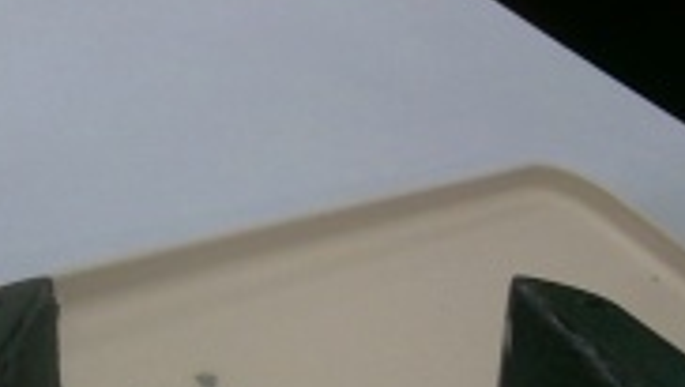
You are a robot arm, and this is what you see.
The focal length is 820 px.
how far away is pixel (x=412, y=114) from the camera in this shot
Measure in inches.

16.4

Is it more than 7 inches from the camera to pixel (x=494, y=321)? True or false?

True.

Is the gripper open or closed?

It is open.

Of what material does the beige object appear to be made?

It appears to be plastic.

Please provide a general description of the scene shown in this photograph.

A shallow beige tray with a raised rim and a rounded corner rests on a pale bluish-white surface, and a small grey-green speck is visible near the bottom edge of the photograph. Two dark gripper fingers extend into view at the lower left and lower right. The upper right corner of the photograph is black.

Are the camera and pixel (x=73, y=358) more than 3.6 inches apart? True or false?

True.

